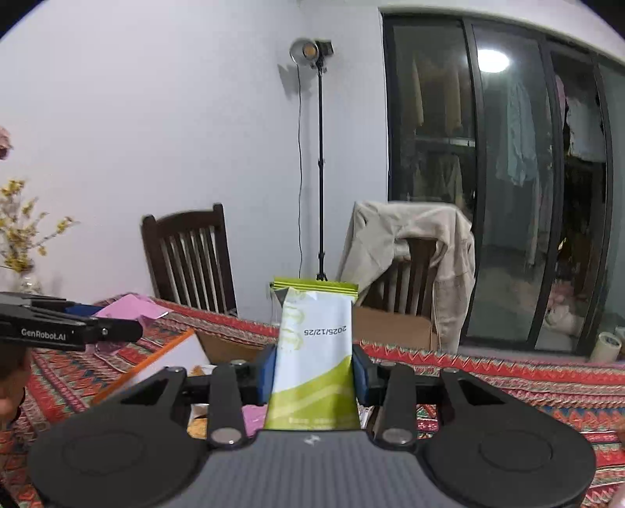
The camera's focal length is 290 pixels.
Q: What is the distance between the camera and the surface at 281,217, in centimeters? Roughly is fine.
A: 160 centimetres
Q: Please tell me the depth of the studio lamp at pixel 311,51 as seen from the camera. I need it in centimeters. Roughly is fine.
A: 128 centimetres
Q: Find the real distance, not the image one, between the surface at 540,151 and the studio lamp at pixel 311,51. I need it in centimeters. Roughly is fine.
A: 178 centimetres
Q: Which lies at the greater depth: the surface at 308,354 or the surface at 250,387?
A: The surface at 308,354
